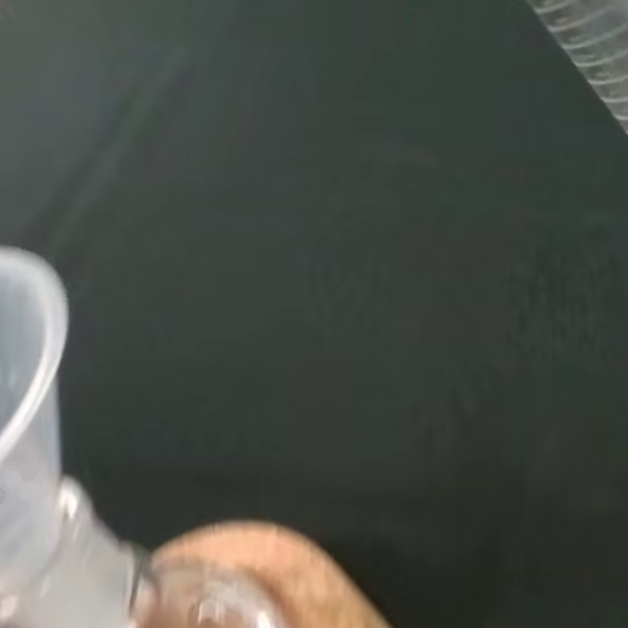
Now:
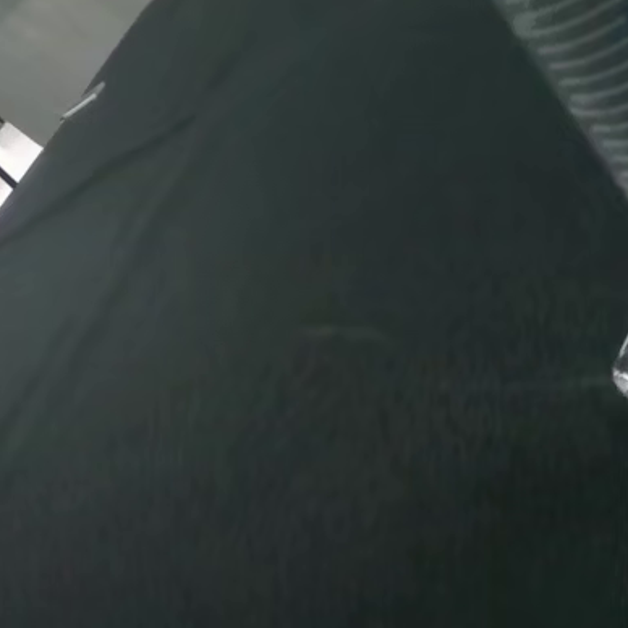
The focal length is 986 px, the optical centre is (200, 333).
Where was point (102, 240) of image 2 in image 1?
[163, 23]
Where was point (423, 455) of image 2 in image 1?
[478, 253]
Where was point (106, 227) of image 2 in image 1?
[165, 11]
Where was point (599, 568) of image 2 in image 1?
[598, 337]
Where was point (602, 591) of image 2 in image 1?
[598, 350]
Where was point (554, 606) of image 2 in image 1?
[565, 356]
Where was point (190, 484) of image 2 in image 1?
[276, 249]
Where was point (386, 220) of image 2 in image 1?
[456, 68]
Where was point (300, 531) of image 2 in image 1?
[375, 293]
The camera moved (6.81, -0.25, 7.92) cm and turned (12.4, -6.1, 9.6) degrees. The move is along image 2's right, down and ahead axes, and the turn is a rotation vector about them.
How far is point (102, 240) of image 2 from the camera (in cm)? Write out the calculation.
Same point in image 1: (163, 23)
Lens distortion: small
With the camera's turn undone = (163, 23) rotated by (-12.4, 6.1, -9.6) degrees = (236, 246)
Disparity in x = 236 − 102 = 134 px
Pixels from centre = 236 − 200 = 36 px
Depth = (focal length × move right − pixels from centre × move ahead) / disparity = (986 × 6.81 − 36 × 7.92) / 134 = (6714.66 − 285.12) / 134 = 6429.54 / 134 = 48.0 cm
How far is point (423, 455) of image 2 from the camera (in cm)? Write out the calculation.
Same point in image 1: (478, 253)
Lens distortion: small
With the camera's turn undone = (478, 253) rotated by (-12.4, 6.1, -9.6) degrees = (595, 411)
Disparity in x = 595 − 423 = 172 px
Pixels from centre = 595 − 200 = 395 px
Depth = (focal length × move right − pixels from centre × move ahead) / disparity = (986 × 6.81 − 395 × 7.92) / 172 = (6714.66 − 3128.4) / 172 = 3586.26 / 172 = 20.9 cm
